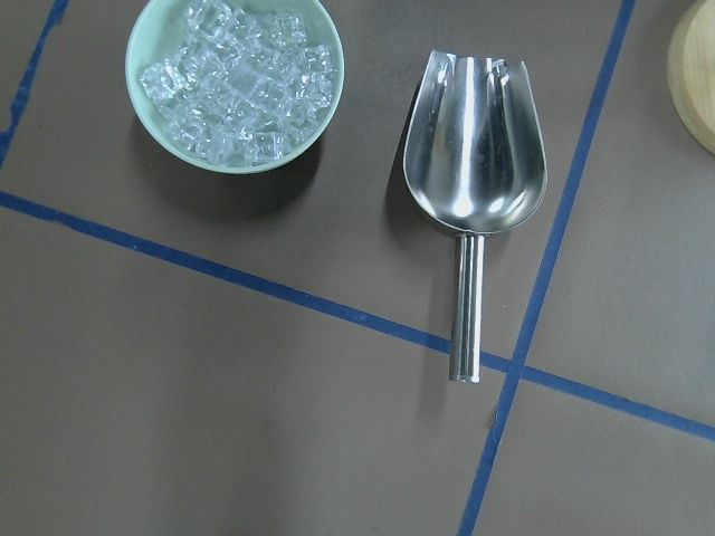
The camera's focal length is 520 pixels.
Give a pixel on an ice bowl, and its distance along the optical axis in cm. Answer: x=235, y=165, 33.2 centimetres
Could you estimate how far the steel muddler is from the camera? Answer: steel muddler not visible
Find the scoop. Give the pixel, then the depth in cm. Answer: x=475, y=156, 36.0 centimetres
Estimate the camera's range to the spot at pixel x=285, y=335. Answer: 37.0 centimetres
